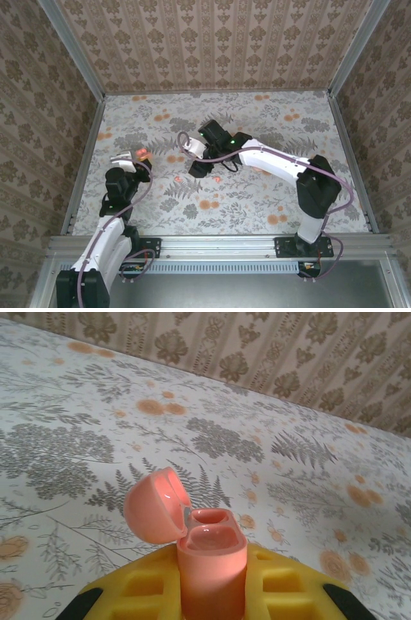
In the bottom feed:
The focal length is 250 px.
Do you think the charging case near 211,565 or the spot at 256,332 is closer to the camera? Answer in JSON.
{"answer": "charging case near 211,565"}
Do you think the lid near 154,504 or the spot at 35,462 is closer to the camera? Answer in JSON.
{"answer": "lid near 154,504"}
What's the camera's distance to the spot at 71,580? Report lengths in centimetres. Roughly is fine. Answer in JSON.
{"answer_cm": 19}
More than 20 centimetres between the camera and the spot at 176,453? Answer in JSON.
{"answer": true}
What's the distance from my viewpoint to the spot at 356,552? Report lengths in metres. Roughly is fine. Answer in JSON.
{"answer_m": 0.32}
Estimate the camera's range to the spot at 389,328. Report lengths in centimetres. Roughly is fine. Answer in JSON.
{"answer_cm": 53}
